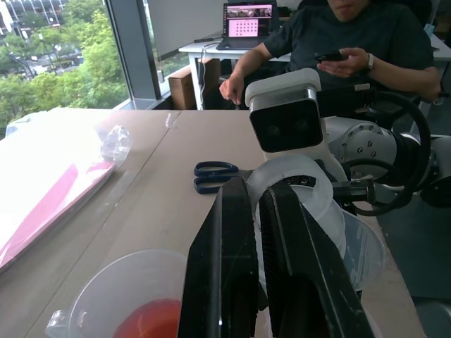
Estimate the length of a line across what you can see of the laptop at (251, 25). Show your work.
Real size ≈ 22.5 cm
Endpoints: (223, 25), (273, 25)
Apparent size = 273 - 223 = 50 px
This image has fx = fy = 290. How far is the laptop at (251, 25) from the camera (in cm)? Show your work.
Depth = focal length · real size / apparent size = 290 · 22.5 / 50 = 130.5 cm
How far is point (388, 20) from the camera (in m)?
0.876
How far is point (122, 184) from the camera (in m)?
0.487
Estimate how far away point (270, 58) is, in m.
1.027
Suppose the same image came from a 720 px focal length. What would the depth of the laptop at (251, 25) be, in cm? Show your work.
Depth = focal length · real size / apparent size = 720 · 22.5 / 50 = 324.0 cm
